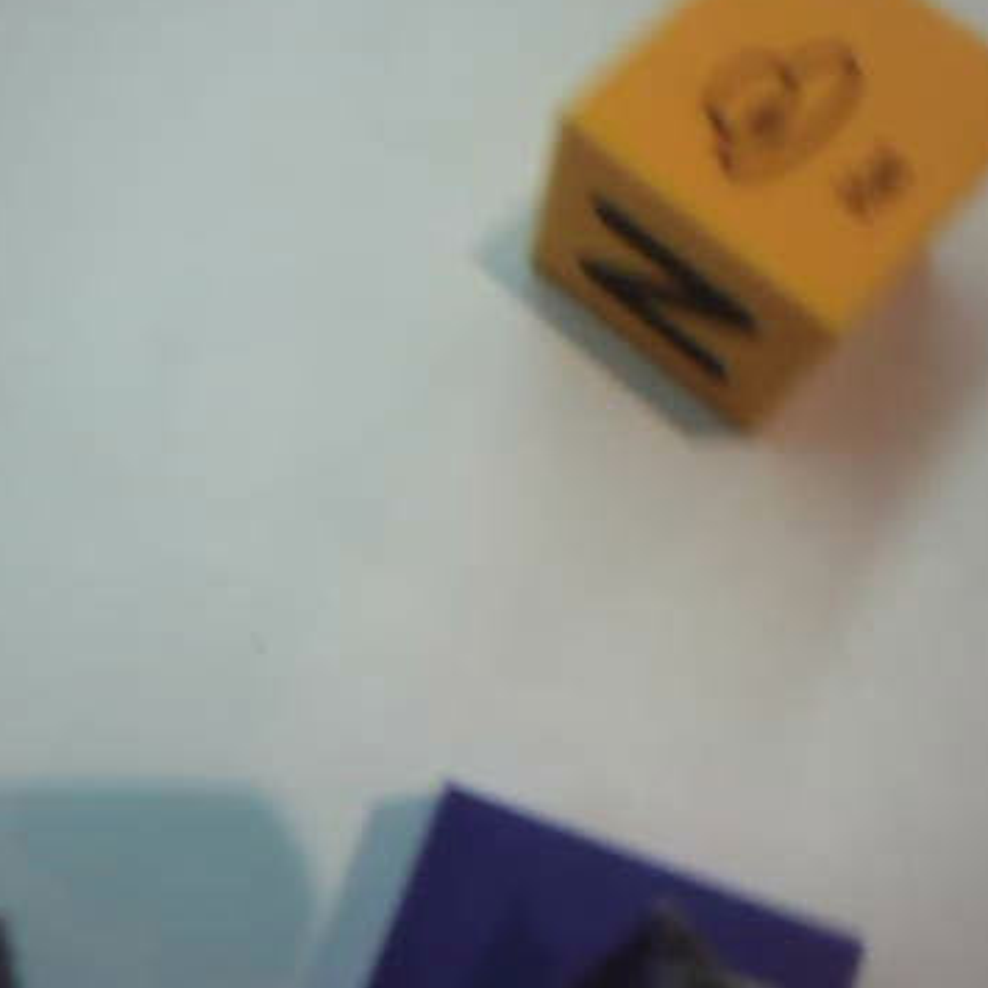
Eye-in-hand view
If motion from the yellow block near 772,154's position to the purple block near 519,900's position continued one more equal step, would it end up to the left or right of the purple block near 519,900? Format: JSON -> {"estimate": "left"}
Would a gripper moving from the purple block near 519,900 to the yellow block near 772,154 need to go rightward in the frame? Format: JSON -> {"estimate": "yes"}
